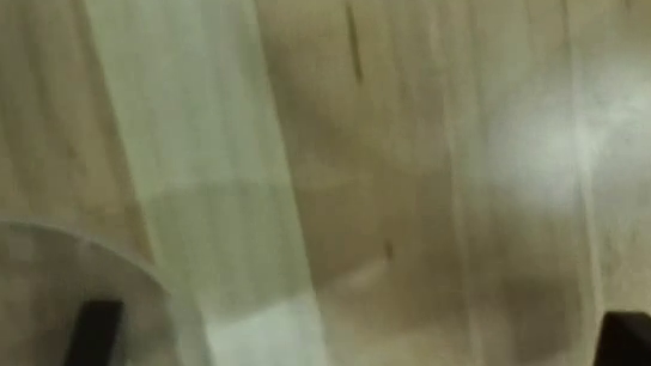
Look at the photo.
The surface at column 427, row 80 is how far from the surface at column 376, row 56 in centimetres? Round it.
1 cm.
What's the depth of the surface at column 473, row 189 in this frame in centimetres? Round it.
16 cm.
I want to know how far the wooden table at column 454, row 113 is from the surface at column 53, row 206. Measure in centimetres. Round it.
7 cm.
